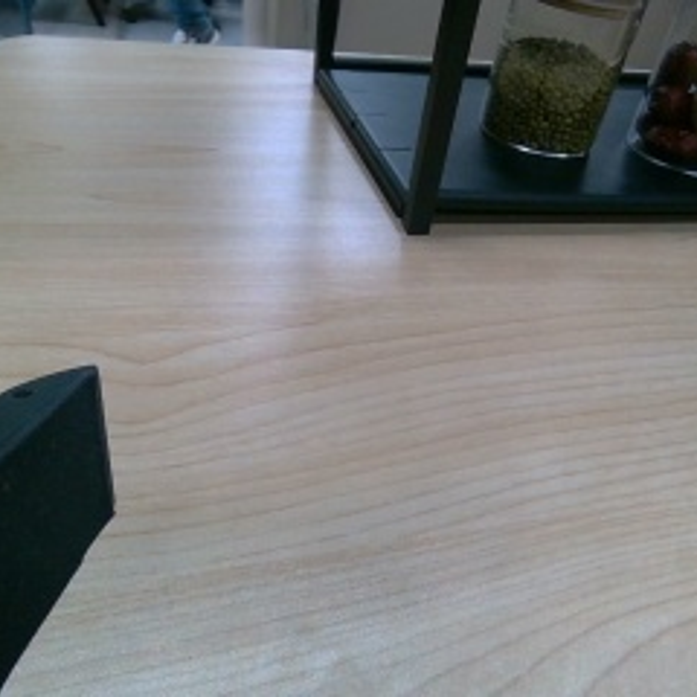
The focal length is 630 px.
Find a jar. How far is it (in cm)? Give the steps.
Position in the image: (556, 71)
Edge pixels: (496, 51), (614, 84)
Span in pixels = √((614 − 496)² + (84 − 51)²) = 123 px
Physical span ≈ 6.2 cm
Distance = focal length × physical span ÷ span in pixels = 630 × 6.2 ÷ 123 = 31.8 cm
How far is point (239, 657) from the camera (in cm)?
12.5
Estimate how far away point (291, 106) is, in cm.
37.6
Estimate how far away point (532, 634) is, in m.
0.136
